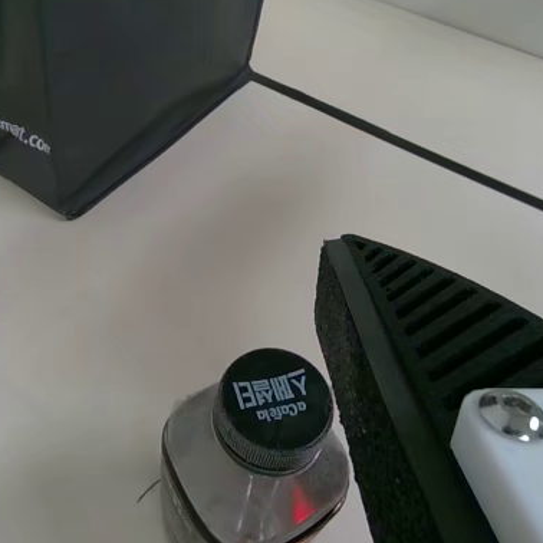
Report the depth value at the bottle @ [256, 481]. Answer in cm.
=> 18.9 centimeters.
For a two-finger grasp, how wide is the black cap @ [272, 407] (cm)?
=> Just about 3.7 centimeters.
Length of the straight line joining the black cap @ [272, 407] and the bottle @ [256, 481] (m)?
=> 0.028 meters
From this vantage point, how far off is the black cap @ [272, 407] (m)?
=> 0.185 meters from the camera.
